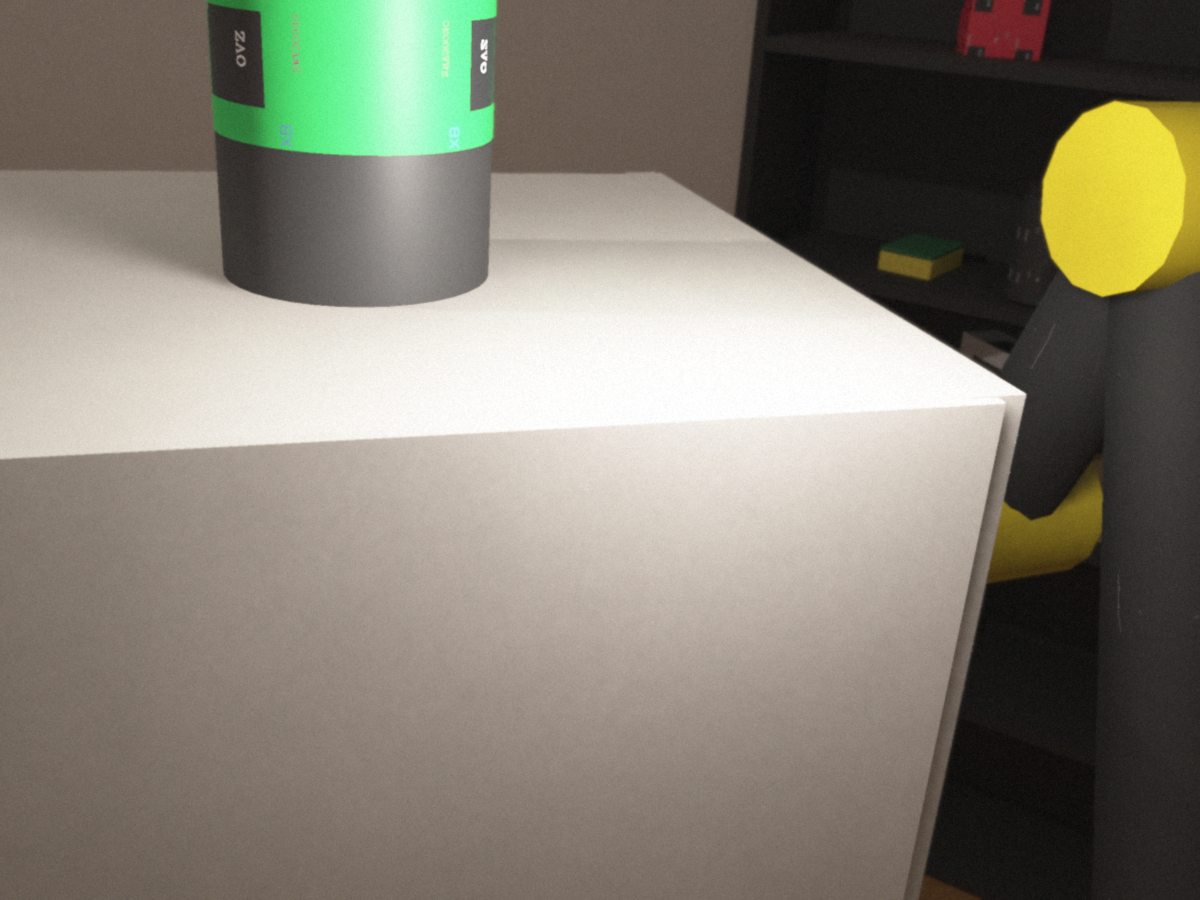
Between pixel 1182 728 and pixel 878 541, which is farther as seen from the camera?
pixel 1182 728

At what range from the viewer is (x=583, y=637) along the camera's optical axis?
0.28m

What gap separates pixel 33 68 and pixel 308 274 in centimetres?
283.9

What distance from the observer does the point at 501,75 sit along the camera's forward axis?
3005 mm

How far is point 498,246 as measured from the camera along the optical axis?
394mm

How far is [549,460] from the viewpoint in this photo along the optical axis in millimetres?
260

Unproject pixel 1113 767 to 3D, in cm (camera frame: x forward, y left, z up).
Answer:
(42.1, -17.6, -10.9)

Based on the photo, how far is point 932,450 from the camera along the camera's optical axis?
28.8cm

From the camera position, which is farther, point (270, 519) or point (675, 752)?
point (675, 752)

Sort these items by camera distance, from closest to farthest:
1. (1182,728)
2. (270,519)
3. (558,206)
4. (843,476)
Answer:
1. (270,519)
2. (843,476)
3. (1182,728)
4. (558,206)

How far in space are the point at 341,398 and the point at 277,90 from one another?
0.09 metres

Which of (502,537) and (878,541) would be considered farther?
(878,541)

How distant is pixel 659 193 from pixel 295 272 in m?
0.20

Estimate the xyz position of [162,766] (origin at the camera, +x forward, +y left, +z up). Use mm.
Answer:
(262, 94, -68)

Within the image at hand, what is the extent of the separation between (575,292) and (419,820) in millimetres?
151

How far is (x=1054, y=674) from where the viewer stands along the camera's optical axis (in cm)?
182.0

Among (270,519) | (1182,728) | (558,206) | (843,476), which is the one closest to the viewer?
(270,519)

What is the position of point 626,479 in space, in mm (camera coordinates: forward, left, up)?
(267, -6, -6)

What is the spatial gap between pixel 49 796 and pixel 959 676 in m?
0.22

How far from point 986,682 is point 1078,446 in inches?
56.64

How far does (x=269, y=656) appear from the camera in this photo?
259mm

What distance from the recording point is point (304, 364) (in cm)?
28.3

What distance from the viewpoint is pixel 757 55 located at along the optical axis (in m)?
1.59
